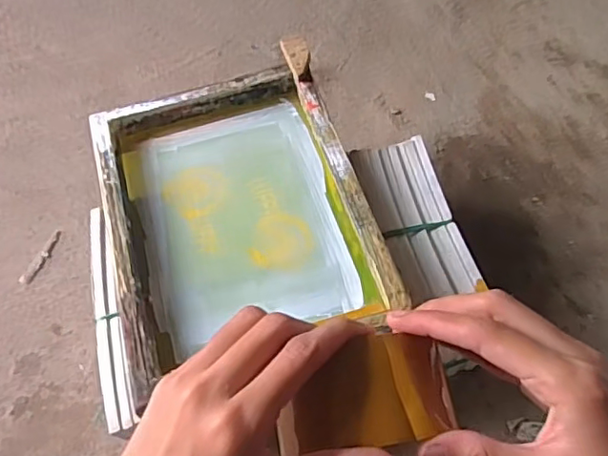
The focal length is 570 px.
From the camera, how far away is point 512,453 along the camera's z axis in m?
0.235

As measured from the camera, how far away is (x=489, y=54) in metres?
1.003

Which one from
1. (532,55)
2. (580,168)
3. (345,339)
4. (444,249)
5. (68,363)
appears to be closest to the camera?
(345,339)

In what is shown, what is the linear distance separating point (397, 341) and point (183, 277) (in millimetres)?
431

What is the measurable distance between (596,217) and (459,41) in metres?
0.400

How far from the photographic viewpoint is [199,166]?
72.7 centimetres

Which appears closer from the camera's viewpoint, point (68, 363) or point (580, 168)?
point (68, 363)

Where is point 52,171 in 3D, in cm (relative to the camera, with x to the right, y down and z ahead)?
(-39.3, -8.9, 89.6)

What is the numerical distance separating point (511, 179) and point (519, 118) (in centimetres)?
12.3

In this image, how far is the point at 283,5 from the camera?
1.074 m

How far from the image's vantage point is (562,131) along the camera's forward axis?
3.008 ft

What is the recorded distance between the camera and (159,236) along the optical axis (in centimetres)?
68.0

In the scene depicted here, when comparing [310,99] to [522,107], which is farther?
[522,107]

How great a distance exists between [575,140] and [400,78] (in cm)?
29.8

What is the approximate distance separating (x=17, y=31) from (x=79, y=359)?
25.64 inches

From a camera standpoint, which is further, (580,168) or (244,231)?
(580,168)

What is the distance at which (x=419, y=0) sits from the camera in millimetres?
1086

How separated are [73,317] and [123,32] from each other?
1.784ft

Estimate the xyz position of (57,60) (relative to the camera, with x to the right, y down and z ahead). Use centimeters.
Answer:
(-43.4, -29.5, 101.2)

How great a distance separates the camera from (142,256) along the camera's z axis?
660mm

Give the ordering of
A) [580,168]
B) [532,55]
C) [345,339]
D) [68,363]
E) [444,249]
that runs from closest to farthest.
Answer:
[345,339] → [444,249] → [68,363] → [580,168] → [532,55]

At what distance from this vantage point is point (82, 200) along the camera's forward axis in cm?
86.6

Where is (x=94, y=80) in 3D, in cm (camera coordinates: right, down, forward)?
(-36.2, -25.4, 98.9)
